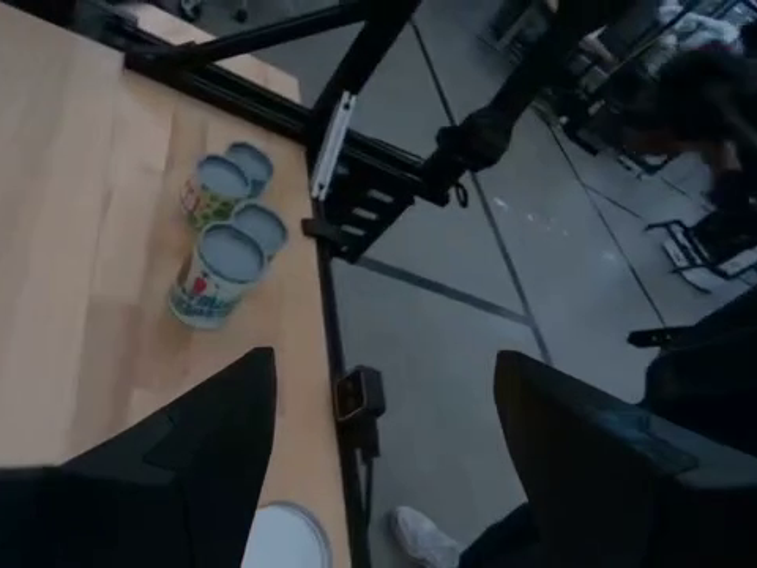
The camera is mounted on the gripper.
Q1. What is the depth gap between the gripper fingertips and the can at <221, 273>, along the approach direction only? Round it.
A1. 31 centimetres

Q2. Left or right of the claw is the can at <221, 273>?
A2. left

